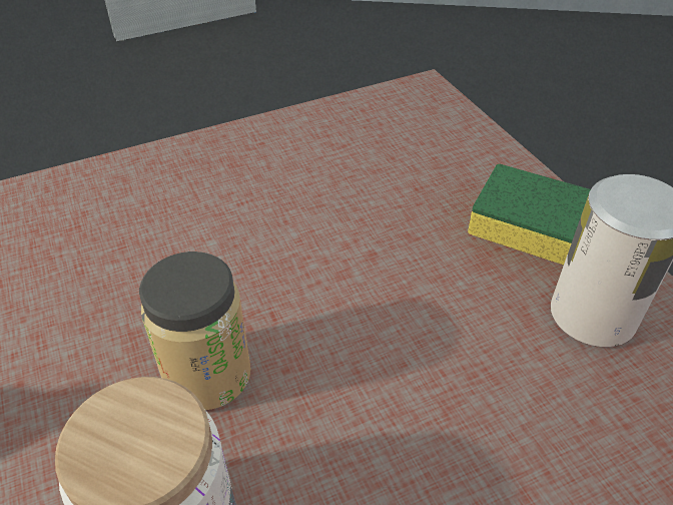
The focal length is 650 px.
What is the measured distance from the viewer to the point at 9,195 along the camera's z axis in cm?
64.0

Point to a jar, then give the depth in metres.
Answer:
[196, 326], 0.402 metres

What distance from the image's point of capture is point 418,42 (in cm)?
272.3

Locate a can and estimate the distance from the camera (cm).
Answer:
[619, 258], 44.3 cm

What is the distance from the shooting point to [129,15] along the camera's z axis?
2693 millimetres

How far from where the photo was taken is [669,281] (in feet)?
1.836

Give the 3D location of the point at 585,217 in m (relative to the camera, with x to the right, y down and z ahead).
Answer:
(0.172, -0.024, 0.458)

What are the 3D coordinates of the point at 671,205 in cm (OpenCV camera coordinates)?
(22.2, -3.1, 44.2)

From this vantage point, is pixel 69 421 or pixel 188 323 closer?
pixel 69 421

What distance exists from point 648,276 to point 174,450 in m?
0.329

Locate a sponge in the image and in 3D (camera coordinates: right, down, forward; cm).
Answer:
(528, 212), at (16.6, -3.4, 57.2)

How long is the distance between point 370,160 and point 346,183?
4.6cm

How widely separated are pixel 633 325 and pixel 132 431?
14.34 inches

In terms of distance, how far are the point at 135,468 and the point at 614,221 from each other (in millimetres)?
328

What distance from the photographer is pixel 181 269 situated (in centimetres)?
42.3

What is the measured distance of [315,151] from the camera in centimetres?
69.1

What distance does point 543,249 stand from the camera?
570 mm

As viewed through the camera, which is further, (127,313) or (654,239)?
(127,313)

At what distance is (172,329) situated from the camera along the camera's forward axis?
402 millimetres
